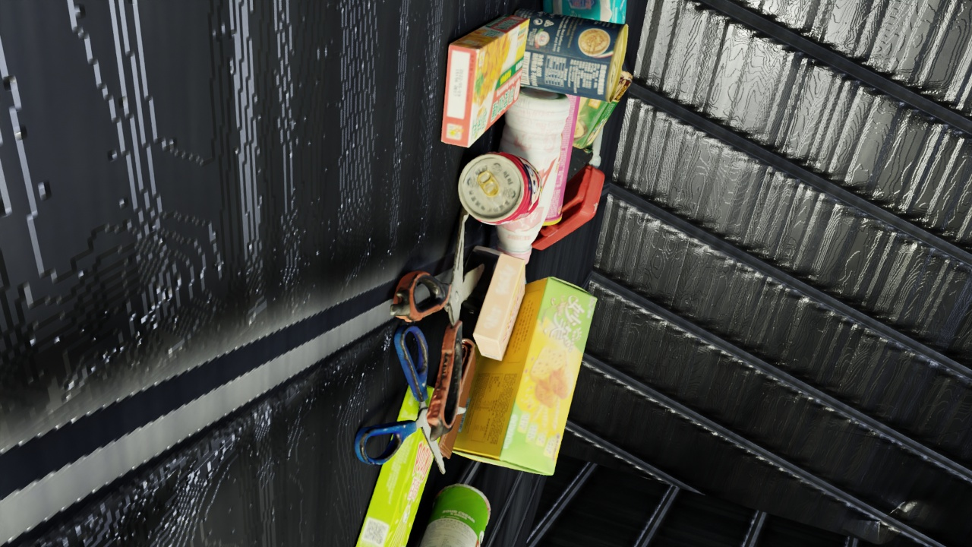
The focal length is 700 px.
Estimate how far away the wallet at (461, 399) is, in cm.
75.5
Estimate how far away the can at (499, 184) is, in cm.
65.7
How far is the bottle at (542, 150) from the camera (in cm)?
76.6
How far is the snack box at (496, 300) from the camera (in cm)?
72.0
